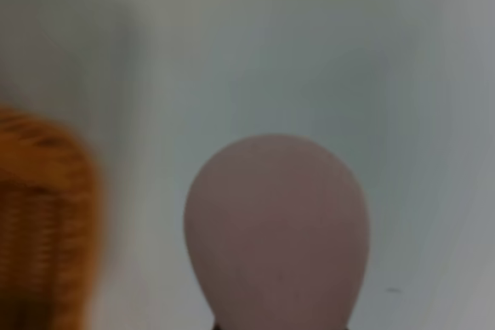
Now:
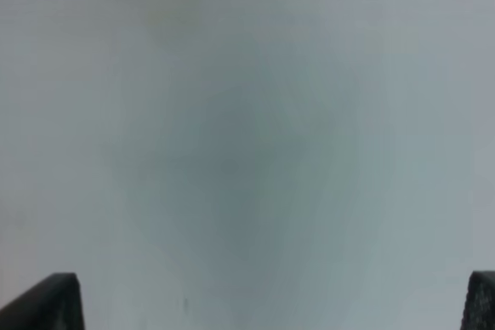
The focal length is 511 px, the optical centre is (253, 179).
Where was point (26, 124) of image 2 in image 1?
[185, 1]
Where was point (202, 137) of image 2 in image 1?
[371, 52]
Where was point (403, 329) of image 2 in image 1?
out of view
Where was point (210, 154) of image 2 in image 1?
[376, 73]
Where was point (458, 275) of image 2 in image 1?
out of view
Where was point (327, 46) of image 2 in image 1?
out of view
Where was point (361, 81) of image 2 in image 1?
out of view
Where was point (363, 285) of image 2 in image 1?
out of view
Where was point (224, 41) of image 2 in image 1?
out of view
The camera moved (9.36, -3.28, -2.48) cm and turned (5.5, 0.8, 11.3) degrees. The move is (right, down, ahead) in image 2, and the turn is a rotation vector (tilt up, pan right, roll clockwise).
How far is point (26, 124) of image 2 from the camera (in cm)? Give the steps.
Match in image 1: (185, 1)
Lens distortion: small
Corrected for the turn = (185, 1) rotated by (-5.5, -0.8, -11.3) degrees = (152, 71)
Parallax in x = 152 − 26 = 126 px
Pixels from centre = 152 − 253 = -101 px
Depth = (focal length × move right − pixels from centre × move ahead) / parallax = (511 × 9.36 − (-101) × (-2.48)) / 126 = (4782.96 − 250.48) / 126 = 4532.48 / 126 = 36.0 cm
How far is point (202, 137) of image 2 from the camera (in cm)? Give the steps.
Match in image 1: (371, 52)
Lens distortion: small
Corrected for the turn = (371, 52) rotated by (-5.5, -0.8, -11.3) degrees = (339, 84)
Parallax in x = 339 − 202 = 137 px
Pixels from centre = 339 − 253 = 86 px
Depth = (focal length × move right − pixels from centre × move ahead) / parallax = (511 × 9.36 − 86 × (-2.48)) / 137 = (4782.96 − (-213.28)) / 137 = 4996.24 / 137 = 36.5 cm
